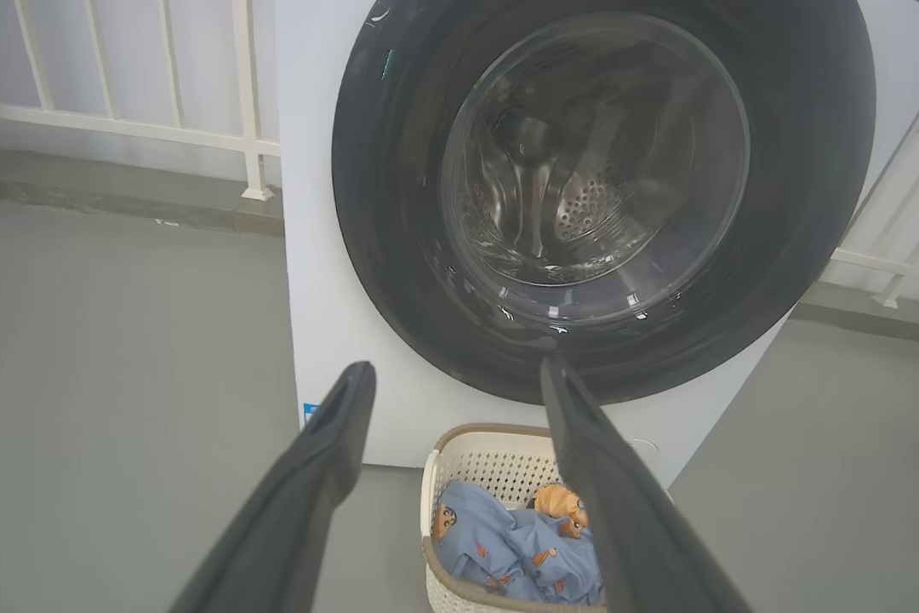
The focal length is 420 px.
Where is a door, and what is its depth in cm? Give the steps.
Position in the image: (385, 212)
Endpoints: (335, 201), (854, 201)
Size in the image = 854 - 335 = 519 px
Physical size: about 46.0 cm
Depth = focal length * physical size / size in the image = 420 * 46.0 / 519 = 37.2 cm
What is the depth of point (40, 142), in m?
1.097
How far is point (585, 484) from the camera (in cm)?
8.5
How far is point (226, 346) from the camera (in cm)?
76.7
